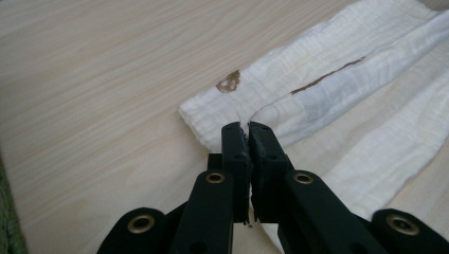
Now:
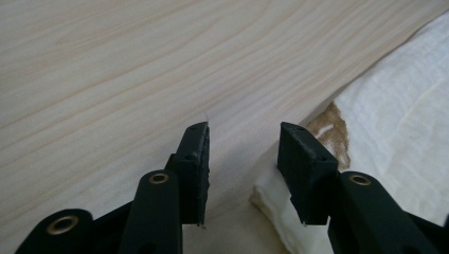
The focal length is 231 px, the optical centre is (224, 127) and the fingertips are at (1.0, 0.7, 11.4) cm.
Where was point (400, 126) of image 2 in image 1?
[283, 76]
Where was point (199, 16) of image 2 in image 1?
[172, 29]
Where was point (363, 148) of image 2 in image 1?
[251, 84]
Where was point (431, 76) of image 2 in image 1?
[311, 48]
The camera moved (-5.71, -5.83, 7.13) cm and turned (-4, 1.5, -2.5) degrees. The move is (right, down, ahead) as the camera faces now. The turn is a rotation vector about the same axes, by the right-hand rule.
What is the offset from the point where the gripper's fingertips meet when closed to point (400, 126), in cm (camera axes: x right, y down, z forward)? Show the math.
Same point in image 1: (283, 76)
Lens distortion: small
Corrected for the turn = (283, 76) rotated by (4, -1.5, 2.5) degrees = (280, 62)
Disparity in x = 280 - 400 = -120 px
Pixels from centre = 280 - 224 = 56 px
Depth = (focal length · move right - pixels from centre · move ahead) / disparity = (231 · (-5.71) - 56 · 7.13) / (-120) = (-1319.01 - 399.28) / (-120) = -1718.29 / (-120) = 14.3 cm
Right of the camera ≈ 11.1 cm
Down from the camera ≈ -0.1 cm
Offset = (right, down, depth) - fingertips = (11.1, -0.1, 14.3) - (1.0, 0.7, 11.4) = (10.1, -0.8, 2.9) cm
Between the fingers? no
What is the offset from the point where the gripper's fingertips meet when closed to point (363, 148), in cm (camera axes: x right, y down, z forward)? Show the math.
Same point in image 1: (251, 84)
Lens distortion: small
Corrected for the turn = (251, 84) rotated by (4, -1.5, 2.5) degrees = (247, 68)
Disparity in x = 247 - 363 = -116 px
Pixels from centre = 247 - 224 = 23 px
Depth = (focal length · move right - pixels from centre · move ahead) / disparity = (231 · (-5.71) - 23 · 7.13) / (-116) = (-1319.01 - 163.99) / (-116) = -1483 / (-116) = 12.8 cm
Right of the camera = (x - centre x) · depth / focal length = (363 - 224) · 12.8 / 231 = 7.7 cm
Down from the camera = (y - centre y) · depth / focal length = (148 - 127) · 12.8 / 231 = 1.2 cm
Offset = (right, down, depth) - fingertips = (7.7, 1.2, 12.8) - (1.0, 0.7, 11.4) = (6.7, 0.5, 1.4) cm
Between the fingers? no
